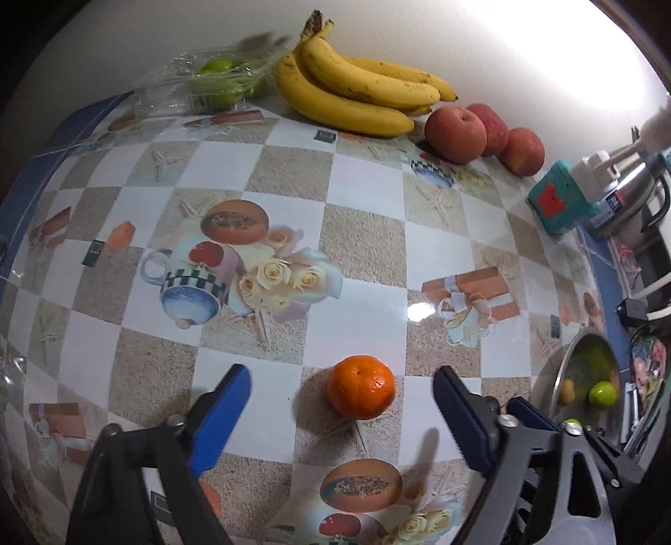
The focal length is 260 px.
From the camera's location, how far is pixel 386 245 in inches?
7.59

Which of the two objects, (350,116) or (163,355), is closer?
(163,355)

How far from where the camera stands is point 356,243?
0.618 feet

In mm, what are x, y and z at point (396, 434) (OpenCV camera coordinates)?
(36, 90, 146)

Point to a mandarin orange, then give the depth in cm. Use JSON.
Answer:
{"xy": [360, 387], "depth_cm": 12.4}

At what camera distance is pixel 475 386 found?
167 millimetres

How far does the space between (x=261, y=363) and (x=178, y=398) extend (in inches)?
2.37

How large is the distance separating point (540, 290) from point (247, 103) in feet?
1.320

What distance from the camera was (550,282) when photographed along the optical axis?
0.735ft

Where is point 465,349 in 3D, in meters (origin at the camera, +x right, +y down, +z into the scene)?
(0.095, 0.041, 0.176)

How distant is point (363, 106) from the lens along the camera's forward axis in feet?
0.703

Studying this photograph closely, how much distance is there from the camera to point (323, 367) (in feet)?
0.503

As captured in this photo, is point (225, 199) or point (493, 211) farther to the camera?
point (493, 211)

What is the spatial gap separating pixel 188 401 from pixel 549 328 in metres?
0.321

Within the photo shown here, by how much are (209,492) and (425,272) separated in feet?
0.718

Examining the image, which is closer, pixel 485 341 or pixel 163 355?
pixel 163 355

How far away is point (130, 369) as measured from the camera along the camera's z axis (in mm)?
124

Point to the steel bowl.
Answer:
(553, 385)

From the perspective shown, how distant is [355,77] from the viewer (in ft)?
0.624
